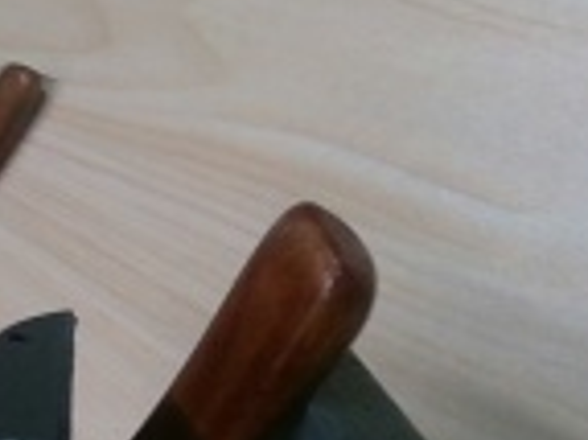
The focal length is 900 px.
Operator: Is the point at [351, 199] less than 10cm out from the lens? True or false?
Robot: false
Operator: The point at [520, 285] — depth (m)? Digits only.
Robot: 0.131
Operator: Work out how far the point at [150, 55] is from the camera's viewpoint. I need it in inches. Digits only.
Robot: 7.8
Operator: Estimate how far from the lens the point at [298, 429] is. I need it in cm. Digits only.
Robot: 8.2
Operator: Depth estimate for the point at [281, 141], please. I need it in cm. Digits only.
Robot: 16.6
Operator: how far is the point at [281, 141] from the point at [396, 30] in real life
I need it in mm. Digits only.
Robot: 27
